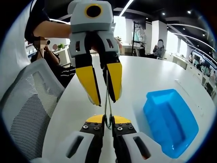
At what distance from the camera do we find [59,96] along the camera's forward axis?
215 mm

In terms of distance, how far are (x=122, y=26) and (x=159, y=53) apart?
2681mm

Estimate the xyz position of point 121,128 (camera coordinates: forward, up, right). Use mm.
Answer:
(70, -53, 14)

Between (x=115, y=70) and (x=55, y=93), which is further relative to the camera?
(x=55, y=93)

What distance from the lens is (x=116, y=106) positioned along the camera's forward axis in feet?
0.594

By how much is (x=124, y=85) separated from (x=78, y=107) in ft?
0.571

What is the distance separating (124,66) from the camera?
418 millimetres

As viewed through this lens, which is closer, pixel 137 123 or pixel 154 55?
pixel 137 123

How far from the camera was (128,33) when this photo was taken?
3.138 metres

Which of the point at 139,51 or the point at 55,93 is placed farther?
the point at 139,51

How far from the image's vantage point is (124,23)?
112.76 inches

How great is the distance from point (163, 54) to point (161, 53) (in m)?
0.077

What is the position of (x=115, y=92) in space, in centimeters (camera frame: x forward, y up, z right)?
(8.4, -1.1, 0.8)

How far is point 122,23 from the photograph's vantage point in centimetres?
286.2

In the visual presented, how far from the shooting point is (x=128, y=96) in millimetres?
214

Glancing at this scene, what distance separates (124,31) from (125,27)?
0.796 feet

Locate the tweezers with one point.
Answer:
[107,88]

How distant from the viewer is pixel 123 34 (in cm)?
317.8
